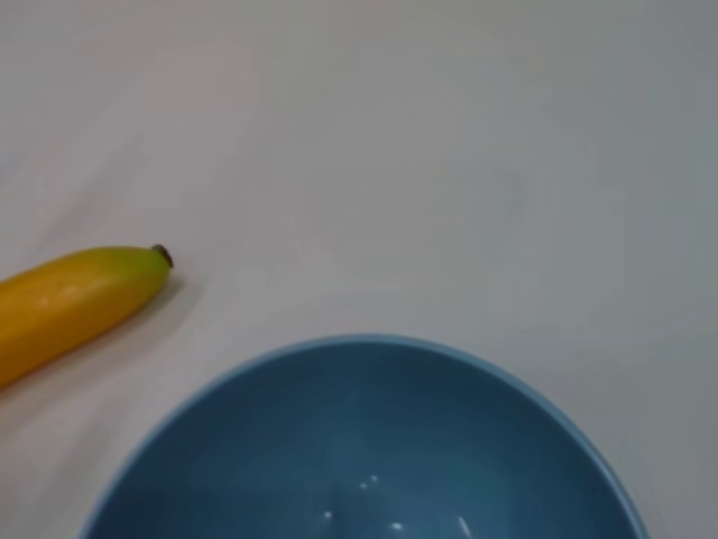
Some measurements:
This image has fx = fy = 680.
**Question:** Depth to point <497, 500>, please. (in millimeters) Just the number.
**Answer:** 220

**Question:** For this image, determine the depth of point <61, 367>. (in millimeters) Just the number.
**Answer:** 309

**Question:** Which of these two is further from the camera: point <541, 157>, point <264, 107>?
**Answer:** point <264, 107>

